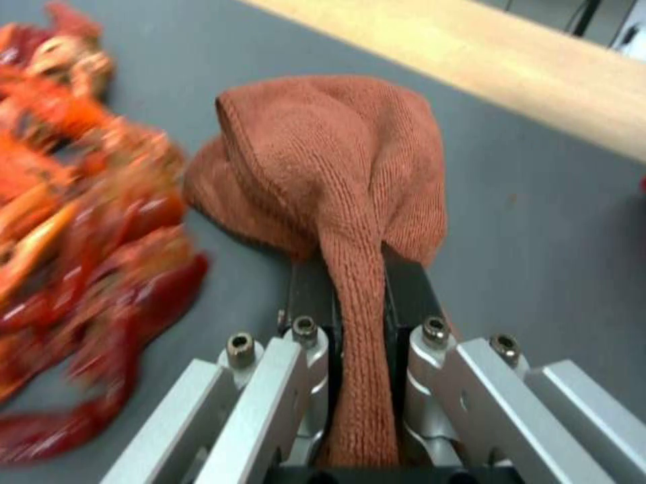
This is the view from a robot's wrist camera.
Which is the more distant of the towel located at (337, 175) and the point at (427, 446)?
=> the towel located at (337, 175)
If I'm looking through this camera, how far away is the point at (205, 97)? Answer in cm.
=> 23.0 centimetres
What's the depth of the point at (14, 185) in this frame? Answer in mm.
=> 131 millimetres
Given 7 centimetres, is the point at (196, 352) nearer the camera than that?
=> no
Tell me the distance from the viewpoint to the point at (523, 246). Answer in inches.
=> 7.8 inches
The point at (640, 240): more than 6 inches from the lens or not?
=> yes
